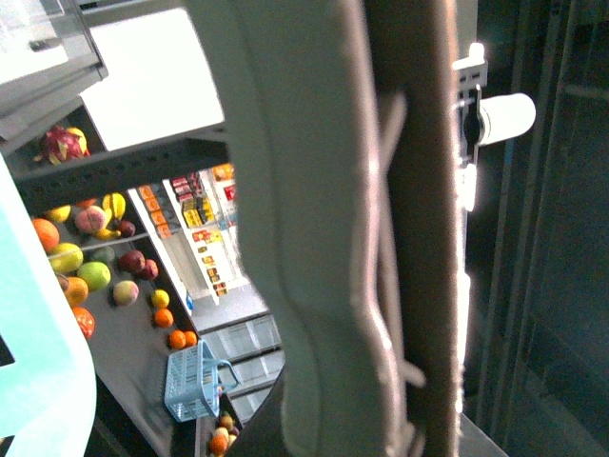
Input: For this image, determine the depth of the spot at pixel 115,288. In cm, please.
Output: roughly 124.1 cm
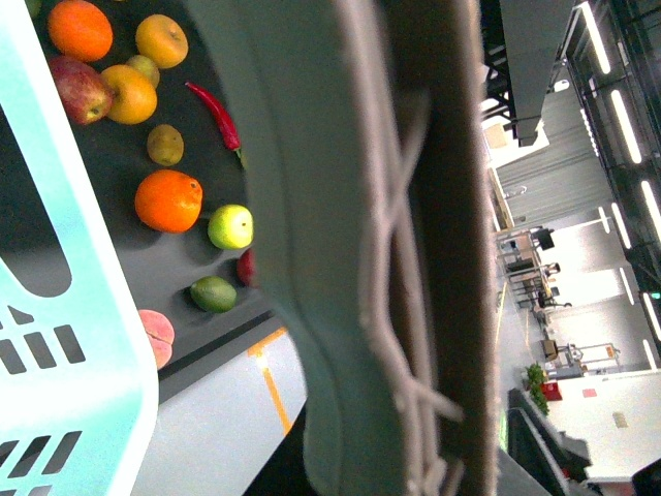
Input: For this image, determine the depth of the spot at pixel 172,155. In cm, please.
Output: roughly 64.4 cm
